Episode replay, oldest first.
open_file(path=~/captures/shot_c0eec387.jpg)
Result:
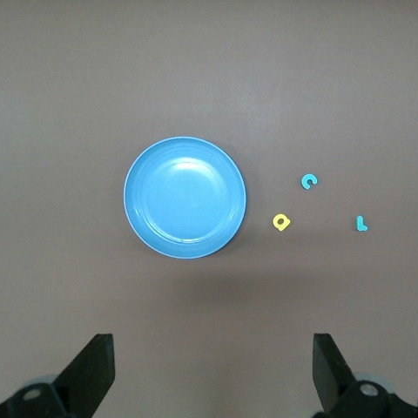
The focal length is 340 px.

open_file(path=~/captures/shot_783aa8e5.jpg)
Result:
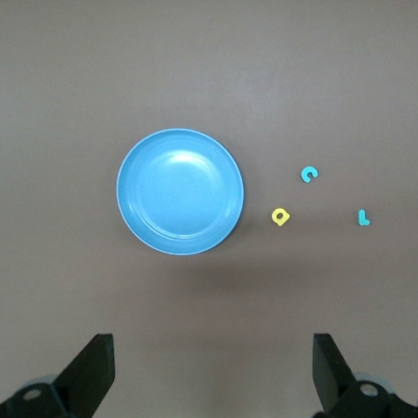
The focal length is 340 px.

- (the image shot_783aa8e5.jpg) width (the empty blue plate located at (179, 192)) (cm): 20
